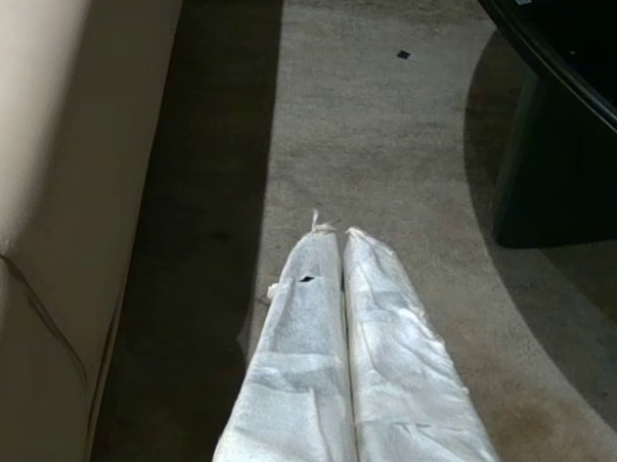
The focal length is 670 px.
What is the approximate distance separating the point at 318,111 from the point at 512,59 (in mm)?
320

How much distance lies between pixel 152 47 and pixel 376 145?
38.1 cm

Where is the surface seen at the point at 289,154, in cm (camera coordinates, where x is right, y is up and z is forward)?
(-3.0, 10.3, 92.9)

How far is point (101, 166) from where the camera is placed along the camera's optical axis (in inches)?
19.74

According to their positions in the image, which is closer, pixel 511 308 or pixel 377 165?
pixel 511 308

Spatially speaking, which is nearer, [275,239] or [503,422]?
[503,422]

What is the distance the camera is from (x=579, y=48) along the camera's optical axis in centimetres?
42.5

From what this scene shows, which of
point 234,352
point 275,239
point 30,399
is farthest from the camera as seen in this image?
point 275,239

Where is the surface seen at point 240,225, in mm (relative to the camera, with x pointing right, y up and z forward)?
(-90, 5, 861)

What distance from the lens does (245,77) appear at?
1.008 m

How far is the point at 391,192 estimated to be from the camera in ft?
2.965

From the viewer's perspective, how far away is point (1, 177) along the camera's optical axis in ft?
1.184

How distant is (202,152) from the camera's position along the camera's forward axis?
3.030 ft

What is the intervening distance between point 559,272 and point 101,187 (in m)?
0.593

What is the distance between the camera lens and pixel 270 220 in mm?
867

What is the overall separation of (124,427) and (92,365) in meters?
0.216

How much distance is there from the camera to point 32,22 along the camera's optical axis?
0.416 m

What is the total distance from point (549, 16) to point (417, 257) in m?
0.444

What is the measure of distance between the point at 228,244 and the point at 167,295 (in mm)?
104

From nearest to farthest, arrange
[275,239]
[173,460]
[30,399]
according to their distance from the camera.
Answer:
[30,399] → [173,460] → [275,239]

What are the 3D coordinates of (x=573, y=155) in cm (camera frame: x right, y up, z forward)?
(26.9, 7.5, 69.5)

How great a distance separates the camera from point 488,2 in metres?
0.455

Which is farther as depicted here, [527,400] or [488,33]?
[488,33]
